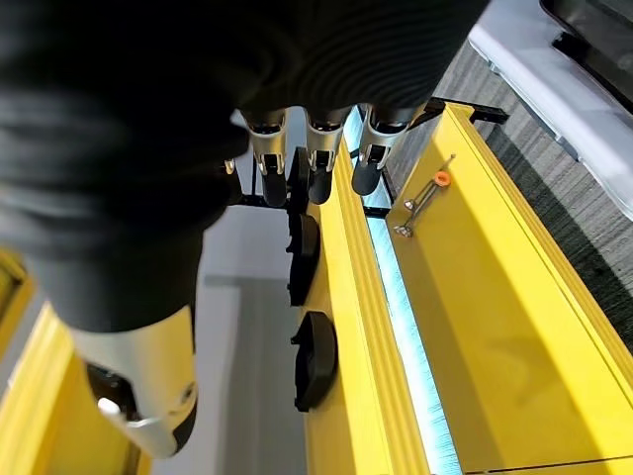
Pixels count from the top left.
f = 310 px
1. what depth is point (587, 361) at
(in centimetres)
40.6
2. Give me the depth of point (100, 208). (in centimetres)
4.9
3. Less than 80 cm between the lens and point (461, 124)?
yes
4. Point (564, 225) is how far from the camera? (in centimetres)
63.5
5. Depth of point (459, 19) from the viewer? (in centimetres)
6.1
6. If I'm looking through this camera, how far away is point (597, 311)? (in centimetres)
42.1
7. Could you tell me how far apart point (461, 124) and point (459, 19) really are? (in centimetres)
66.7
